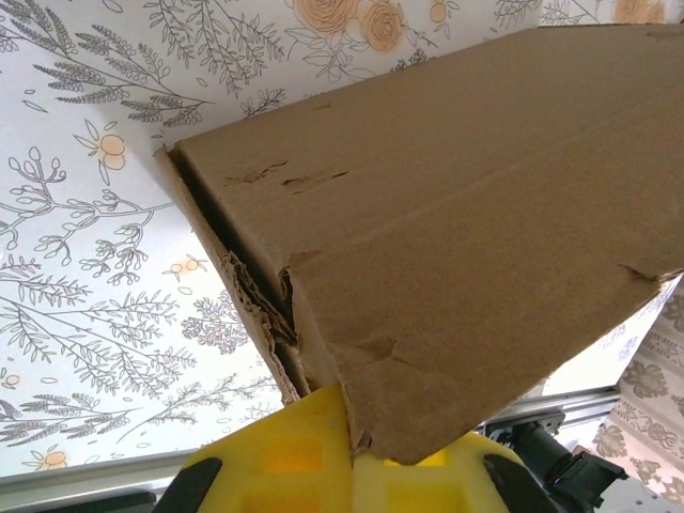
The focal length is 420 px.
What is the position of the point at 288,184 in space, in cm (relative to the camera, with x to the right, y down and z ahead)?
(-2.0, -2.5, 14.5)

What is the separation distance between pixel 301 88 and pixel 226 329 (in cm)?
16.4

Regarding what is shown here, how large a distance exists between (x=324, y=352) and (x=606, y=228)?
0.250ft

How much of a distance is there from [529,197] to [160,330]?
23.0 cm

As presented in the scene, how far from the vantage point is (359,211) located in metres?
0.12

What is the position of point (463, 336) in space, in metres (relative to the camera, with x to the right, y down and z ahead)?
(0.023, 0.016, 0.083)

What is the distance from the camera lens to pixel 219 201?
0.479ft

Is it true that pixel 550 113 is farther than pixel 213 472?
Yes

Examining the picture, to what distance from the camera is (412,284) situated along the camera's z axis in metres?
0.10

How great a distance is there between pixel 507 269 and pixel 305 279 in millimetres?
47

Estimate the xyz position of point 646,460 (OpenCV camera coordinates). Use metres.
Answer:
(0.538, 0.363, 0.738)

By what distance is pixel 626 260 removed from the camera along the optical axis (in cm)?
9.4

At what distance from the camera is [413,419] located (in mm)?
70

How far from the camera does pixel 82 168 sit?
203 mm

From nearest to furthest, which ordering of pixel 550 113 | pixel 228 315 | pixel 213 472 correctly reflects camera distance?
pixel 213 472
pixel 550 113
pixel 228 315

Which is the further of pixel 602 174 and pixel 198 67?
pixel 198 67

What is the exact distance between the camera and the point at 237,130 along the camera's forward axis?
0.21m

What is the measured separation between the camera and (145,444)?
29.0cm

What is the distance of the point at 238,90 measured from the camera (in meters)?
0.22

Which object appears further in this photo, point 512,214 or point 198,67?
point 198,67

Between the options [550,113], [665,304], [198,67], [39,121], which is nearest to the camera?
[550,113]

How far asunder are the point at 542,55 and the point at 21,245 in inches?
11.38

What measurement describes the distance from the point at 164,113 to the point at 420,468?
20.9 cm
